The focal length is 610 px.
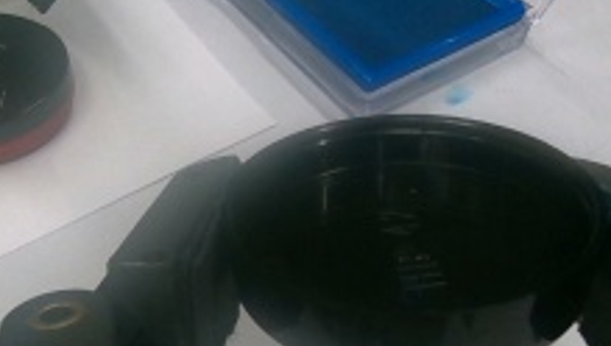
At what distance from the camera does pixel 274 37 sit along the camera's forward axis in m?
0.223

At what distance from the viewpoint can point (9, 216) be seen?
169mm

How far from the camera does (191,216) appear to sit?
8.5 cm

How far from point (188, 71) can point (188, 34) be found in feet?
0.064

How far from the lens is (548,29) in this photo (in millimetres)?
248

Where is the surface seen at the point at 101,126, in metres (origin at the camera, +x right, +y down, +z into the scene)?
(-0.062, -0.014, 0.193)

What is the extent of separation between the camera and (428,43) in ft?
0.695

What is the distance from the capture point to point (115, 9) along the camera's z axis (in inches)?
9.01

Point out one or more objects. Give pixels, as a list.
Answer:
- round black cap (417,252)

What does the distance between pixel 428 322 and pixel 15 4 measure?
8.29 inches

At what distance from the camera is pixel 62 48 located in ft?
0.601

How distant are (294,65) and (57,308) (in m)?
0.160

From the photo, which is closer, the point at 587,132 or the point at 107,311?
the point at 107,311

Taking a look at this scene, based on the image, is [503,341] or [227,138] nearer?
[503,341]

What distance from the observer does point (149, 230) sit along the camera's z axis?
0.081 meters

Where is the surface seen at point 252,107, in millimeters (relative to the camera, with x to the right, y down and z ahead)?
(-17, -22, 203)

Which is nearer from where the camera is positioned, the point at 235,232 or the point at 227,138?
the point at 235,232

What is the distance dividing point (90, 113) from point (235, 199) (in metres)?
0.121
